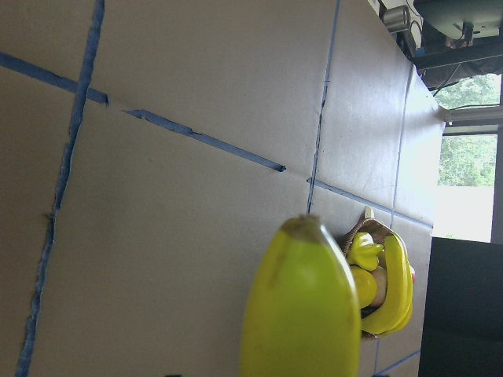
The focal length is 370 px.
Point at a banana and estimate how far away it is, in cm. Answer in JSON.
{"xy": [301, 323], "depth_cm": 10.7}
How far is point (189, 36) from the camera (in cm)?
39.9
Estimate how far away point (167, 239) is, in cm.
38.7
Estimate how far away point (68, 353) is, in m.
0.313
